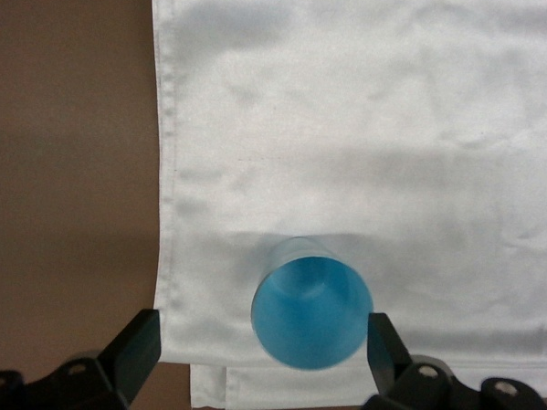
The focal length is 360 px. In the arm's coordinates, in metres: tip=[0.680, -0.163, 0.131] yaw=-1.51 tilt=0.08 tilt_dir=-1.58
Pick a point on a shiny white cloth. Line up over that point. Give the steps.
Shiny white cloth: at (380, 115)
Where the gripper would land: (262, 255)
Gap right in the picture ≈ 0.098 m
Gap up in the picture ≈ 0.113 m
Picture right, in the arm's axes = (cos(yaw), sin(yaw)) = (cos(-1.51), sin(-1.51)) = (0.061, -0.998)
Picture up, in the arm's axes = (-sin(yaw), cos(yaw)) = (0.998, 0.061)
Move = gap right * picture right + gap up * picture up = 0.098 * (0.061, -0.998) + 0.113 * (0.998, 0.061) = (0.119, -0.091) m
New position = tip + move = (0.680, -0.163) + (0.119, -0.091) = (0.799, -0.254) m
Length of the move = sqrt(0.119^2 + (-0.091)^2) = 0.150 m
Lined up to begin with (within 0.02 m)? 0.150 >= 0.02, so no
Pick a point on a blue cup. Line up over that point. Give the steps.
Blue cup: at (313, 304)
Where the gripper would land: (262, 255)
Gap right in the picture ≈ 0.041 m
Gap up in the picture ≈ -0.040 m
Picture right, in the arm's axes = (cos(yaw), sin(yaw)) = (cos(-1.51), sin(-1.51)) = (0.061, -0.998)
Picture up, in the arm's axes = (-sin(yaw), cos(yaw)) = (0.998, 0.061)
Move = gap right * picture right + gap up * picture up = 0.041 * (0.061, -0.998) + (-0.040) * (0.998, 0.061) = (-0.037, -0.043) m
New position = tip + move = (0.680, -0.163) + (-0.037, -0.043) = (0.643, -0.206) m
Length of the move = sqrt((-0.037)^2 + (-0.043)^2) = 0.057 m
Lined up to begin with (within 0.02 m)? 0.057 >= 0.02, so no
